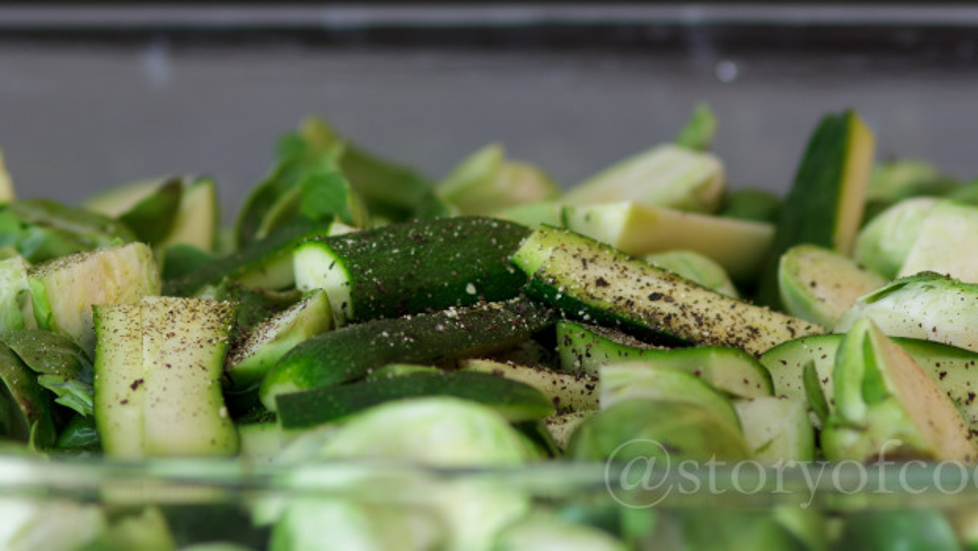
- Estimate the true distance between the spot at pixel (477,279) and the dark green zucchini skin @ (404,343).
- Straight line: 3.9 centimetres.
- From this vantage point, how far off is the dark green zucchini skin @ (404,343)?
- Close to 32.3 centimetres.
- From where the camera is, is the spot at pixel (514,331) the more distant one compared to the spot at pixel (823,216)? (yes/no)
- No.
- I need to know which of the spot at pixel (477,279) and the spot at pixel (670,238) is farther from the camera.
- The spot at pixel (670,238), it's more distant.
